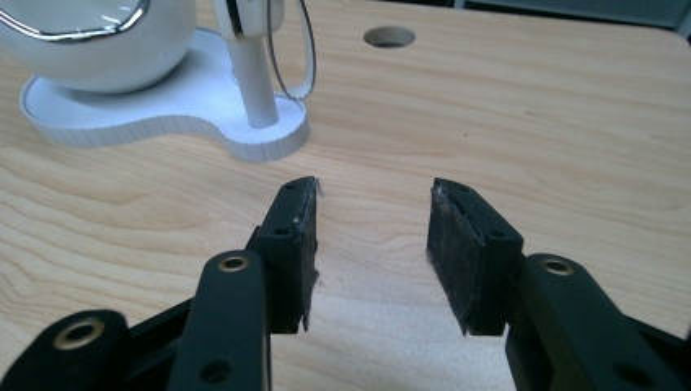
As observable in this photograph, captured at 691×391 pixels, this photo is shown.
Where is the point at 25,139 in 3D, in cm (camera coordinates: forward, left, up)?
(25.8, 23.4, 4.1)

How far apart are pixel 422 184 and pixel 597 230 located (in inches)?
3.59

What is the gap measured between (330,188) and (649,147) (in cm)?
20.1

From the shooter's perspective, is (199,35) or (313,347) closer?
(313,347)

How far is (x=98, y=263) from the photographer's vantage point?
181 mm

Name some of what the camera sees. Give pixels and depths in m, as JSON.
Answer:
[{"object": "bowl", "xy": [90, 41], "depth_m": 0.211}]

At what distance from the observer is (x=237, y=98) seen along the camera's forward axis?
25.7 centimetres

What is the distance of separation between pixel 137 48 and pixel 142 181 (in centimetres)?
8.8

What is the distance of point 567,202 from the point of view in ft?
0.633

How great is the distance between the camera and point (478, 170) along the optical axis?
0.700 feet

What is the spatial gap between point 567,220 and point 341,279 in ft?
0.403

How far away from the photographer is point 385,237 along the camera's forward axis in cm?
18.4

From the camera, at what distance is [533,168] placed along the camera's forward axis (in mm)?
212

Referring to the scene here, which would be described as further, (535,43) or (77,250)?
(535,43)

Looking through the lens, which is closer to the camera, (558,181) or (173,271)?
(173,271)

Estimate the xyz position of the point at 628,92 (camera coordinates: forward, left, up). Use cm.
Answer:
(26.0, -20.9, 7.6)

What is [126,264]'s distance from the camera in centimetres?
18.0

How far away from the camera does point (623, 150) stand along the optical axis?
21.9 cm
